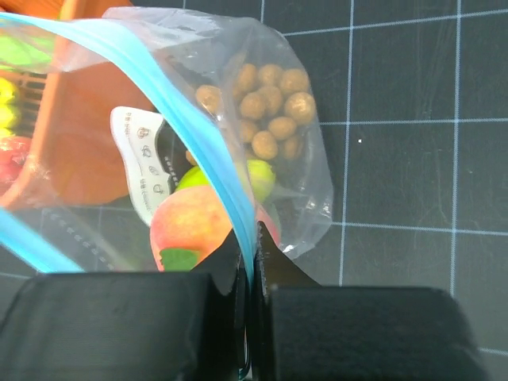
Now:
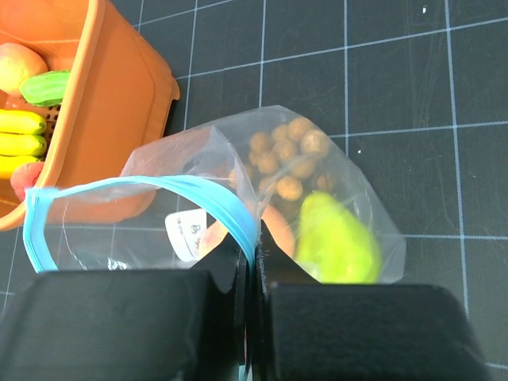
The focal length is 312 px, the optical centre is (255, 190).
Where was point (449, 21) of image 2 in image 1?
[461, 6]
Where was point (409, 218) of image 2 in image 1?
[404, 210]
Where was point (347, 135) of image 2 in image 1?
[348, 123]
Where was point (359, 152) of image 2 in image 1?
[359, 141]
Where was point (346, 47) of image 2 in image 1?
[352, 27]
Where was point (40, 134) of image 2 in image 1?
[13, 104]
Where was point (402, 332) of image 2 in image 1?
on the gripper
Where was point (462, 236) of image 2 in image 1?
[454, 230]
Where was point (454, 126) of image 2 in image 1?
[456, 120]
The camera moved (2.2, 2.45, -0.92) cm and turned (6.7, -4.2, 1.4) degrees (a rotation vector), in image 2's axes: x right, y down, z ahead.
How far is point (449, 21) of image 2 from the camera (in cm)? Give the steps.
Same point in image 1: (461, 6)
Lens distortion: small
With the camera's turn undone = (461, 6) rotated by (-6.7, 4.2, -1.4) degrees = (477, 39)
Disparity in x = 477 - 449 = 28 px
Pixels from centre = 477 - 255 = 222 px
Depth = (focal length × move right - pixels from centre × move ahead) / disparity = (312 × 2.2 - 222 × (-0.92)) / 28 = (686.4 - (-204.24)) / 28 = 890.64 / 28 = 31.8 cm
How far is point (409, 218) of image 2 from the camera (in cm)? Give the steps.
Same point in image 1: (404, 210)
Lens distortion: small
With the camera's turn undone = (404, 210) rotated by (-6.7, 4.2, -1.4) degrees = (437, 244)
Disparity in x = 437 - 409 = 28 px
Pixels from centre = 437 - 255 = 182 px
Depth = (focal length × move right - pixels from centre × move ahead) / disparity = (312 × 2.2 - 182 × (-0.92)) / 28 = (686.4 - (-167.44)) / 28 = 853.84 / 28 = 30.5 cm
